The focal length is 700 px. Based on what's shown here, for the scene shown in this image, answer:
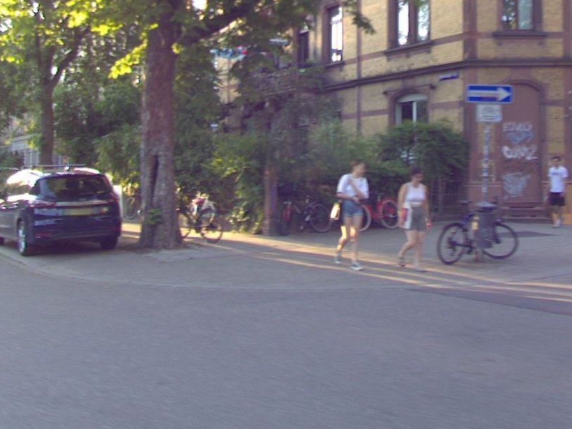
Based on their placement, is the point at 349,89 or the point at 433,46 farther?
the point at 349,89

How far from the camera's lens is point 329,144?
59.3 ft

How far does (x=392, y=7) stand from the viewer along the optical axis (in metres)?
22.6

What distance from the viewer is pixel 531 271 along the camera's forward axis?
36.7ft

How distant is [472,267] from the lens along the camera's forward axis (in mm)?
11342

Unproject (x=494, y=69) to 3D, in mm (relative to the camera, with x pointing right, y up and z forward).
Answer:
(6054, 4078, 19665)

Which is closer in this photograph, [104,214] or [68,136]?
[104,214]

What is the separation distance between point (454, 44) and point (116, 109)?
12.8m

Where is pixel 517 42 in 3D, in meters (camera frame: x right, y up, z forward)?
(6.73, 4.86, 19.60)

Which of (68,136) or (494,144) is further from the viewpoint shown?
(68,136)

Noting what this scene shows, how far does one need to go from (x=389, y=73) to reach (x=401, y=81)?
782 millimetres

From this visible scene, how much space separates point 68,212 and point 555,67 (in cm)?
1400

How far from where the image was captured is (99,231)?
1371 cm

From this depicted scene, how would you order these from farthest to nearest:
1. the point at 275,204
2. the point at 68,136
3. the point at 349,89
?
the point at 68,136
the point at 349,89
the point at 275,204

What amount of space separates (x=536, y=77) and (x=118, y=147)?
13384mm

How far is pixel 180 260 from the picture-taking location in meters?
12.7

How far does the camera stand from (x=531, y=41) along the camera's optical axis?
19557 millimetres

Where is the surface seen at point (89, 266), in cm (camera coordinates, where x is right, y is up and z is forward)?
(-332, -84, 1212)

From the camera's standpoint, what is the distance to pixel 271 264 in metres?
11.9

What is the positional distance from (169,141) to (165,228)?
5.53ft

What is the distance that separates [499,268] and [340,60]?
49.9ft

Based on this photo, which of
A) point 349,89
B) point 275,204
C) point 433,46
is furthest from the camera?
point 349,89

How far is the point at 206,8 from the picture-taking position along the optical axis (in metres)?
15.3
